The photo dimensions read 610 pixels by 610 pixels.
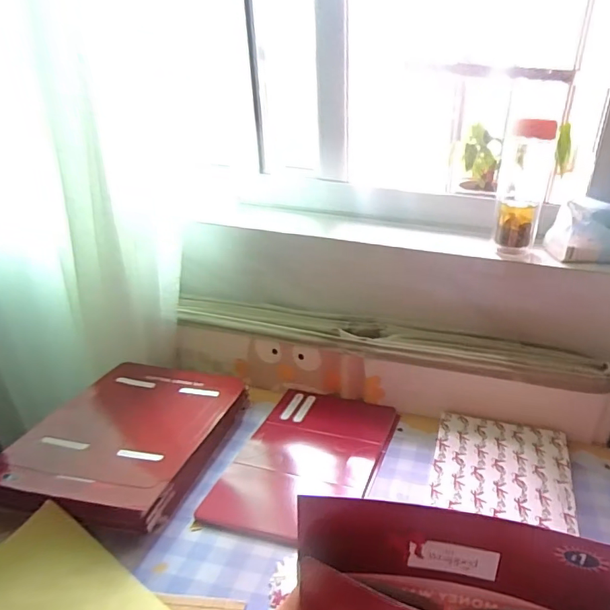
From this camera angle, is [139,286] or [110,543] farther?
[139,286]

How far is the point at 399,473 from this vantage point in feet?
1.963

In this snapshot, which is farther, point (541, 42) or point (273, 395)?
point (541, 42)

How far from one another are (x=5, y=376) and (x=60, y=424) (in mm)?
388

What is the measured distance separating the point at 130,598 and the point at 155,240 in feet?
1.503

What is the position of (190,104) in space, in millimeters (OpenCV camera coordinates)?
(-152, -284, 800)

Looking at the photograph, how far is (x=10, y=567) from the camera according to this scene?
0.504 metres

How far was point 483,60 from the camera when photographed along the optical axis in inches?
38.40

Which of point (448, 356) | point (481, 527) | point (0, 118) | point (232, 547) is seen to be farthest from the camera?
point (0, 118)

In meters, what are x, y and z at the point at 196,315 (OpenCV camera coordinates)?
(-0.160, 0.027, 0.810)

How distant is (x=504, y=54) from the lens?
0.970 metres

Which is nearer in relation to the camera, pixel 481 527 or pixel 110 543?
pixel 481 527

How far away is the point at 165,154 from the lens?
0.781 meters

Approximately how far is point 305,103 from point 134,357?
0.517 metres

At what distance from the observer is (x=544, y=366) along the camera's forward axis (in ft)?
2.014

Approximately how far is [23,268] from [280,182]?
44.2 centimetres

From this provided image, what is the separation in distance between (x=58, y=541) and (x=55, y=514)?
0.033m

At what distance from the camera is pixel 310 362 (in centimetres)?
74.0

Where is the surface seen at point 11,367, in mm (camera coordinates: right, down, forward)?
(-508, 128, 977)

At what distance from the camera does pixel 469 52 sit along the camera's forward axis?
3.181 feet

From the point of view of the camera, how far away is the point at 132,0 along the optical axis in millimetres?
682

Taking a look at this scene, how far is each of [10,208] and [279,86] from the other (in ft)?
1.579

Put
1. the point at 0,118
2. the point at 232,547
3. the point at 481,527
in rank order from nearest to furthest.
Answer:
the point at 481,527 → the point at 232,547 → the point at 0,118
